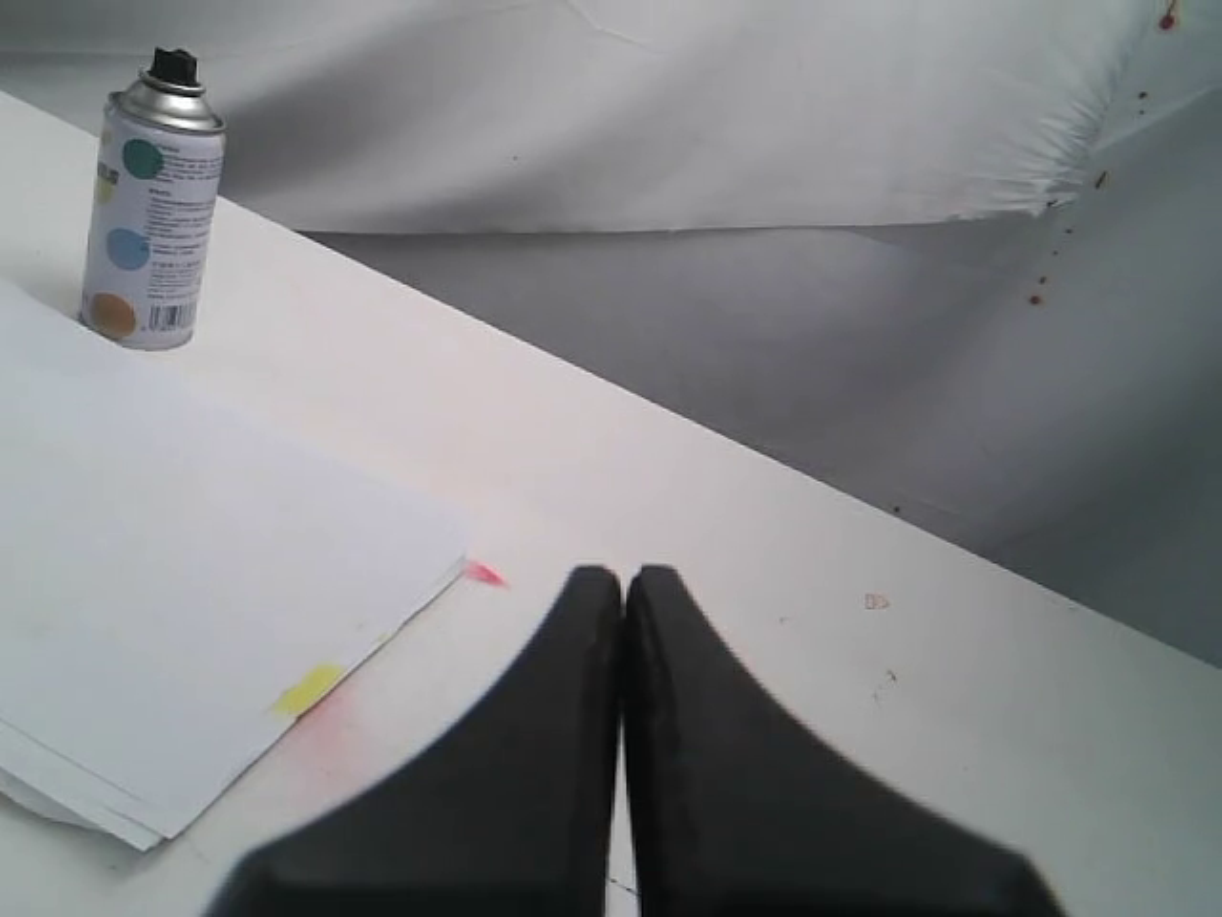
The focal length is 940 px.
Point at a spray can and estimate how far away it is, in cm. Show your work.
Position in the image: (151, 213)
Endpoints: (137, 349), (173, 49)
Apparent size = sqrt((173 - 137)**2 + (349 - 49)**2) = 302 px
True size ~ 16.3 cm
Distance = focal length * true size / apparent size = 940 * 16.3 / 302 = 50.7 cm
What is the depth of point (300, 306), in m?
0.66
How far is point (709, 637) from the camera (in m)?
0.10
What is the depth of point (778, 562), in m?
0.57
